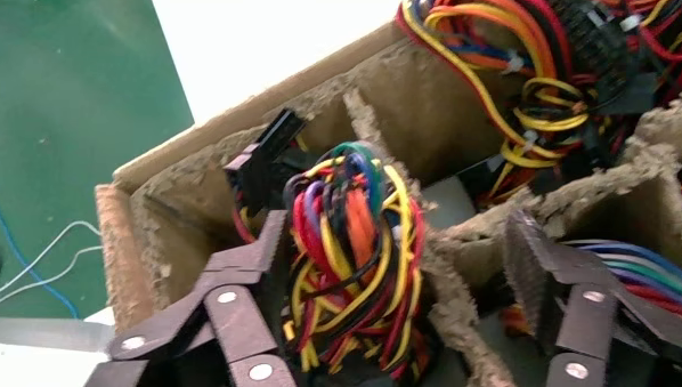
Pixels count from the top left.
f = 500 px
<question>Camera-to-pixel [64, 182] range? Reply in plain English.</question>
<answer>I'd estimate 159.3 centimetres.</answer>
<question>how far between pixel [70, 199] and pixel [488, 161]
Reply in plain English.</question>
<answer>~157.2 centimetres</answer>
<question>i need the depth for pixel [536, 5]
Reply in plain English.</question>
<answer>The depth is 19.3 centimetres.</answer>
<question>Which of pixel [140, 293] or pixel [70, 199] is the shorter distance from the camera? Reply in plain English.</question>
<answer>Pixel [140, 293] is in front.</answer>
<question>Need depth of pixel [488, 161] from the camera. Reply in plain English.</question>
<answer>Looks like 28.3 centimetres.</answer>
